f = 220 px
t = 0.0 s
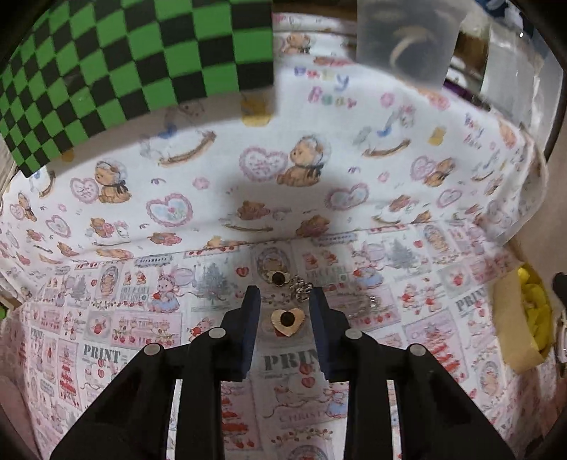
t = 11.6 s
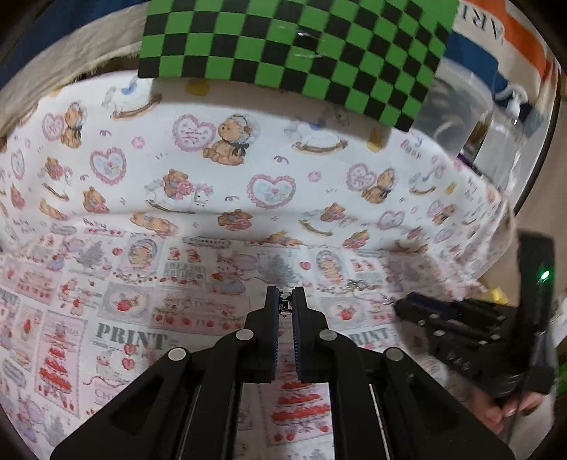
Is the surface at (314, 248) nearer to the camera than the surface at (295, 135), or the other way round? the surface at (295, 135)
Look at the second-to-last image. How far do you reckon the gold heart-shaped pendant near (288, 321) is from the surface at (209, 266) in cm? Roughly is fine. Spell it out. eight centimetres
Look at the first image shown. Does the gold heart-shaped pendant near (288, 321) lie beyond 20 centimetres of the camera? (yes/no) no
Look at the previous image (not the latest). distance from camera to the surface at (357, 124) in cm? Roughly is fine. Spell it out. eleven centimetres
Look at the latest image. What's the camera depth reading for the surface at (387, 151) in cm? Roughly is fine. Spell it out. fifteen centimetres
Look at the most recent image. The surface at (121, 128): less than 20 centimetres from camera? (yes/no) yes
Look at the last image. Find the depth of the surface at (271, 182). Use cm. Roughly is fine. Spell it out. sixteen centimetres
